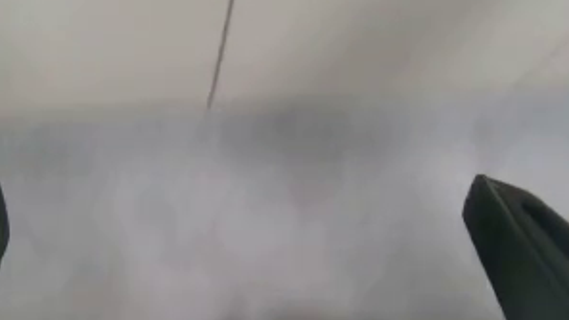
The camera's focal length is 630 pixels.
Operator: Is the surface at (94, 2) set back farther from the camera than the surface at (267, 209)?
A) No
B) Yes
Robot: A) No
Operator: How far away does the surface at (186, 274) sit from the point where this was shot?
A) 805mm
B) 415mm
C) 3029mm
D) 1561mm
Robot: A) 805mm
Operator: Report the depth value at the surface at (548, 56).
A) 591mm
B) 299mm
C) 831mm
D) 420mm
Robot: C) 831mm
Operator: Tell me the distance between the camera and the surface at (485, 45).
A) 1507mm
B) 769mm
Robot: B) 769mm
